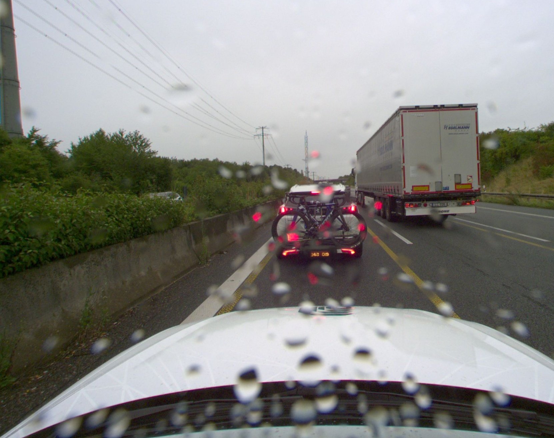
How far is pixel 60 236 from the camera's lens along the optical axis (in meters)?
3.73

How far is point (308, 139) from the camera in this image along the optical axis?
63.8 meters

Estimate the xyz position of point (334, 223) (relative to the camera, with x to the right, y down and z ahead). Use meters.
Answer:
(1.13, 0.08, 6.11)

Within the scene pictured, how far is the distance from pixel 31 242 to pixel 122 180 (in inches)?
1643

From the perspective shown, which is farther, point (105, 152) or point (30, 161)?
point (105, 152)

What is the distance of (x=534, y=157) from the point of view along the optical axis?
26841mm

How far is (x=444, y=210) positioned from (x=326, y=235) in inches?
241

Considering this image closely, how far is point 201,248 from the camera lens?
271 inches

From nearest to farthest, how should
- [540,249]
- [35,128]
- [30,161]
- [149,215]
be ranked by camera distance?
1. [149,215]
2. [540,249]
3. [30,161]
4. [35,128]

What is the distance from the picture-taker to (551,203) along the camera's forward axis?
16.0 m

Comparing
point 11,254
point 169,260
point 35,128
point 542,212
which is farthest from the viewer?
point 35,128

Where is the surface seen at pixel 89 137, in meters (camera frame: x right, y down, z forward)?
(-27.46, -12.32, 51.60)

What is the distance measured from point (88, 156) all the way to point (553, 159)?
51.5 meters

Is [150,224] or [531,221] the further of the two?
[531,221]

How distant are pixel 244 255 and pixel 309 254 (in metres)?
2.24

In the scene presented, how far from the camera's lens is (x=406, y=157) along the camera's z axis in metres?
9.67

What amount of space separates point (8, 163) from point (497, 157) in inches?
1803

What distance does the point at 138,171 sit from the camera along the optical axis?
4417 cm

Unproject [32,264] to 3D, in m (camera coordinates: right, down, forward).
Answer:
(-2.17, 0.38, 3.33)

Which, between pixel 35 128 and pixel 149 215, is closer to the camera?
pixel 149 215

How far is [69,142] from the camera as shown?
141 ft

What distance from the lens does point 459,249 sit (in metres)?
6.96

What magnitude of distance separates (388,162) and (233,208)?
6.32 meters
